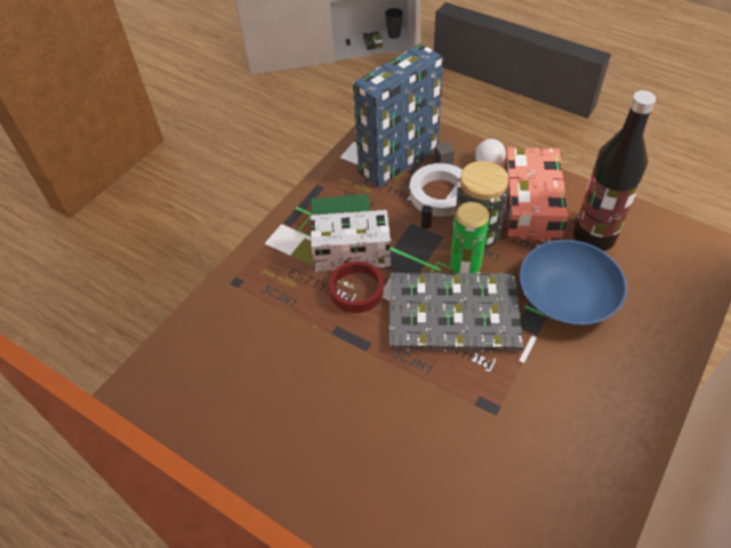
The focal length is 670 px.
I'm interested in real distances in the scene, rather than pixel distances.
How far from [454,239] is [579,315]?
9.36 inches

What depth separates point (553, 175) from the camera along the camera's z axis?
3.899 feet

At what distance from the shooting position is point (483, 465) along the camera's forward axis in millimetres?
939

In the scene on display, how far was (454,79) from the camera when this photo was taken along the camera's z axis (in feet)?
9.081

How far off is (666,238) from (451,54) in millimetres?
1781

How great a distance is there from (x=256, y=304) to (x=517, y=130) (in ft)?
5.710

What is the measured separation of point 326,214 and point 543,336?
431 millimetres

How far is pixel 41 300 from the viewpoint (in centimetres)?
215.5

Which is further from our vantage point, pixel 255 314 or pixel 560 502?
pixel 255 314

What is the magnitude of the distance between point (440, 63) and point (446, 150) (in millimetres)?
170

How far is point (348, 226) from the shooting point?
1.125m

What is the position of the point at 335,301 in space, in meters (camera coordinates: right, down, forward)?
(-0.050, 0.046, 1.106)

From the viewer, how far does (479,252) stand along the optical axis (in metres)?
1.093

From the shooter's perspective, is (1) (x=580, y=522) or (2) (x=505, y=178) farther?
(2) (x=505, y=178)

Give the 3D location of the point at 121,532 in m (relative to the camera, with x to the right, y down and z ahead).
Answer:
(-0.617, 0.655, 1.702)

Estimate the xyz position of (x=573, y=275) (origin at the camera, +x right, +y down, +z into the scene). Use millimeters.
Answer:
(353, 3, 1127)

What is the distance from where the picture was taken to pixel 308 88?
2.765m

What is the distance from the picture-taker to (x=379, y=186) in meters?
1.273

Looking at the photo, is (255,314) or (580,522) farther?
(255,314)

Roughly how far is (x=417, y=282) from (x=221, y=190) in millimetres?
1481

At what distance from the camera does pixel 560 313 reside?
1.082 meters
